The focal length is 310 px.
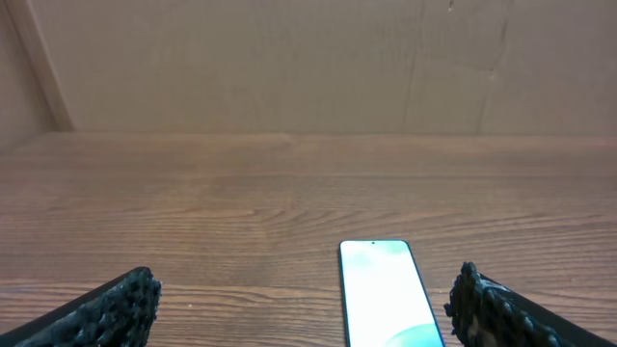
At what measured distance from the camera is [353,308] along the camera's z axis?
10.76 inches

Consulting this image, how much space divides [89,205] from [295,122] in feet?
1.20

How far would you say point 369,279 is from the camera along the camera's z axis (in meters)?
0.30

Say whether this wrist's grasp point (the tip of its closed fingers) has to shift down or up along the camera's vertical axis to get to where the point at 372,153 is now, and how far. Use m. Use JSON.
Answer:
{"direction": "up", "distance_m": 0.069}

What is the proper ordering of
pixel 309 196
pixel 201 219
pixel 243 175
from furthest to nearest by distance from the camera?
1. pixel 243 175
2. pixel 309 196
3. pixel 201 219

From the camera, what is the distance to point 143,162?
525mm

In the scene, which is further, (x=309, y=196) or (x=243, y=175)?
(x=243, y=175)

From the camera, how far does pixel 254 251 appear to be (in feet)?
1.13

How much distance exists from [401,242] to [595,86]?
1.753 feet

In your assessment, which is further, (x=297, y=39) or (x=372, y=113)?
(x=372, y=113)

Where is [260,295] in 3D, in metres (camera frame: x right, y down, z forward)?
(-0.046, 0.114, 0.294)

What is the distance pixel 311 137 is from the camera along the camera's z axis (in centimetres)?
60.6

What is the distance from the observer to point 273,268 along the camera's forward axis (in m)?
0.32

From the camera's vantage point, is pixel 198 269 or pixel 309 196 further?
pixel 309 196

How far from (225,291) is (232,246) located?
0.06 metres

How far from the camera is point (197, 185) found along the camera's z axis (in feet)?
1.51

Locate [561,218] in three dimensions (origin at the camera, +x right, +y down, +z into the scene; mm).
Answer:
(315, 55, 387)

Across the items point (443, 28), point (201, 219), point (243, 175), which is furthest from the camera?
point (443, 28)

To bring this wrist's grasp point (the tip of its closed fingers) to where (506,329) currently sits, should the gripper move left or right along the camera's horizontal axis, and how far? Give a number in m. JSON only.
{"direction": "right", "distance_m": 0.048}

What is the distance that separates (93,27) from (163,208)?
38.0cm

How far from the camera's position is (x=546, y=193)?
17.16 inches

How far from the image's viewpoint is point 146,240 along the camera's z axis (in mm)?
360

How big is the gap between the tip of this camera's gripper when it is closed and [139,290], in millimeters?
47

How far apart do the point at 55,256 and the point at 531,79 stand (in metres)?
0.77

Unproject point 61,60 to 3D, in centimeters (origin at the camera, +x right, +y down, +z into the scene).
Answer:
(-46.0, -21.1, 57.4)

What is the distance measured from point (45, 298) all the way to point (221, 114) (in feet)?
1.33

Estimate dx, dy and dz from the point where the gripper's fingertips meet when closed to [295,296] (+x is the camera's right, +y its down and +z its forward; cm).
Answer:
(-1.2, 8.1, 19.7)
